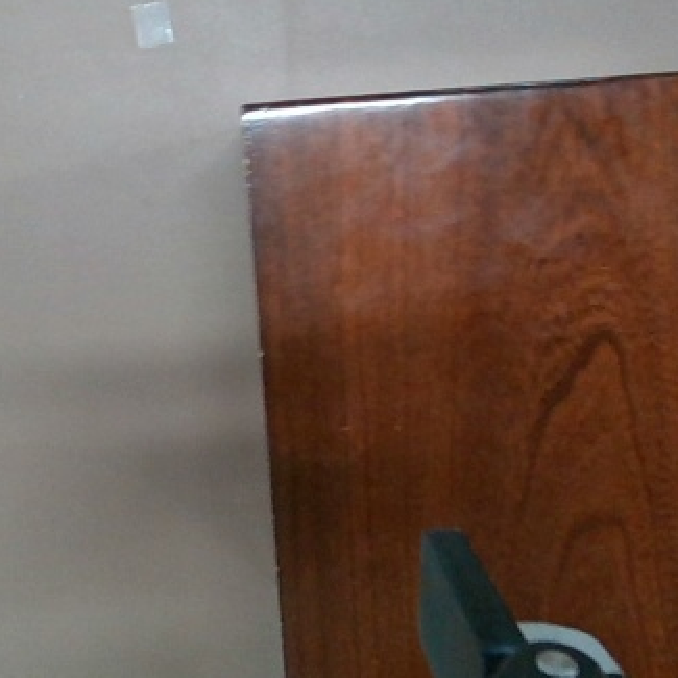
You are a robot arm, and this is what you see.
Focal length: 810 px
The forward offset of the box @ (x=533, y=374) from the gripper's fingertips along the tool axis is 8.1 in.
With respect to the fingers, the box is located on the right.
